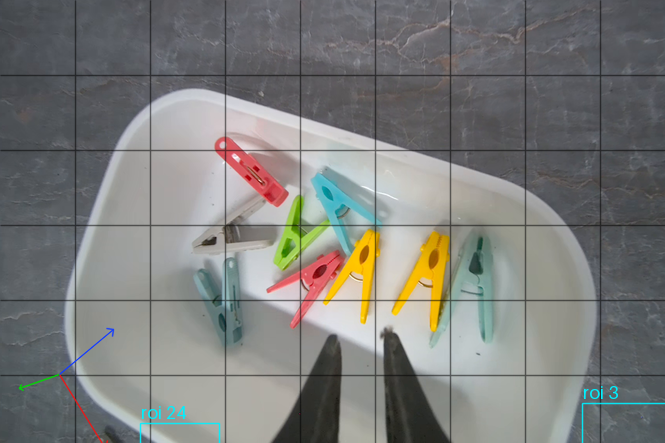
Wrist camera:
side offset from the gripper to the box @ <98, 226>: left by 143 millimeters
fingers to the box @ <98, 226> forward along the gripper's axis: 60 millimeters
